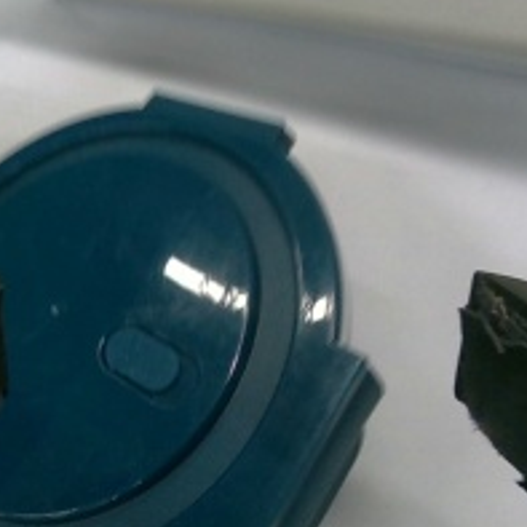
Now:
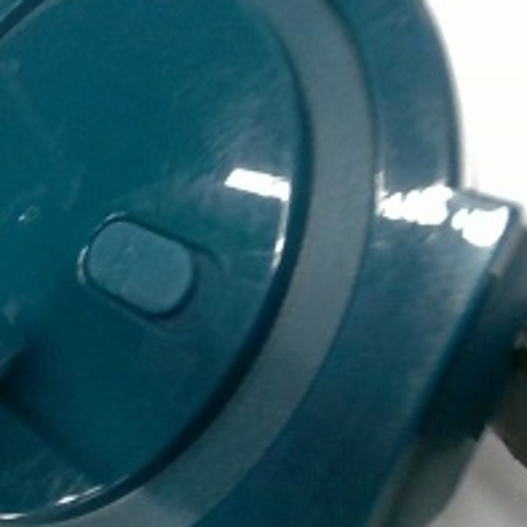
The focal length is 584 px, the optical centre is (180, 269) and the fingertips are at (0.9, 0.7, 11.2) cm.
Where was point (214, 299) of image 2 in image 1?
[192, 386]
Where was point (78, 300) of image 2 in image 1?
[91, 372]
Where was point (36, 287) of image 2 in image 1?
[62, 361]
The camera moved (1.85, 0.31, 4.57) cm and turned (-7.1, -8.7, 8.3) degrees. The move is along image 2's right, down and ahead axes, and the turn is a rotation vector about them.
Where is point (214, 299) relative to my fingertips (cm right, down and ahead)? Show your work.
In image 1: (192, 386)
Lens distortion: small
Corrected for the turn = (192, 386) rotated by (7.1, 8.7, -8.3) degrees = (292, 304)
Parallax in x = 292 − 214 = 78 px
Pixels from centre = 292 − 180 = 112 px
Depth = (focal length × move right − pixels from centre × move ahead) / parallax = (584 × 1.85 − 112 × 4.57) / 78 = (1080.4 − 511.84) / 78 = 568.56 / 78 = 7.3 cm
Right of the camera = (x − centre x) × depth / focal length = (214 − 180) × 7.3 / 584 = 0.4 cm
Down from the camera = (y − centre y) × depth / focal length = (299 − 269) × 7.3 / 584 = 0.4 cm
Offset = (right, down, depth) − fingertips = (0.4, 0.4, 7.3) − (0.9, 0.7, 11.2) = (-0.5, -0.3, -3.9) cm
Between the fingers? maybe
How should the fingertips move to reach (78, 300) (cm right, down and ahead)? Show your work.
In image 1: (91, 372)
Lens distortion: small
Corrected for the turn = (91, 372) rotated by (7.1, 8.7, -8.3) degrees = (191, 303)
Parallax in x = 191 − 78 = 113 px
Pixels from centre = 191 − 180 = 11 px
Depth = (focal length × move right − pixels from centre × move ahead) / parallax = (584 × 1.85 − 11 × 4.57) / 113 = (1080.4 − 50.27) / 113 = 1030.13 / 113 = 9.1 cm
Right of the camera = (x − centre x) × depth / focal length = (78 − 180) × 9.1 / 584 = -1.6 cm
Down from the camera = (y − centre y) × depth / focal length = (300 − 269) × 9.1 / 584 = 0.5 cm
Offset = (right, down, depth) − fingertips = (-1.6, 0.5, 9.1) − (0.9, 0.7, 11.2) = (-2.5, -0.2, -2.1) cm
Between the fingers? maybe
